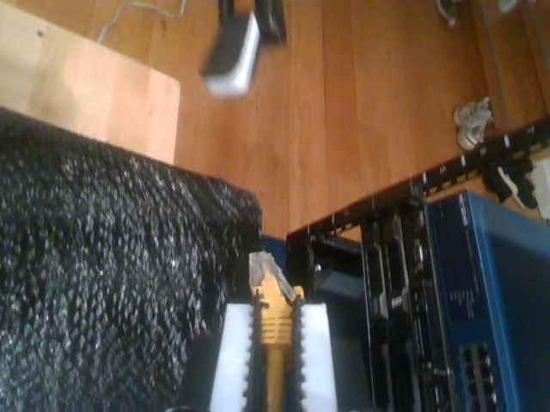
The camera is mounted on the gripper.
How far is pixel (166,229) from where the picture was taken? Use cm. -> About 51.9 centimetres.
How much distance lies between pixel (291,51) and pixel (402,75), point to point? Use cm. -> About 78.1 centimetres.
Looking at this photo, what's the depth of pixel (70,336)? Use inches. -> About 17.1 inches.
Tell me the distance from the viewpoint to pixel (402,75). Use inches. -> About 108.6 inches.
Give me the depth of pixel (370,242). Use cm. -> About 55.9 centimetres.
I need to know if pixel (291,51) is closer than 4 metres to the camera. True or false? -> True.
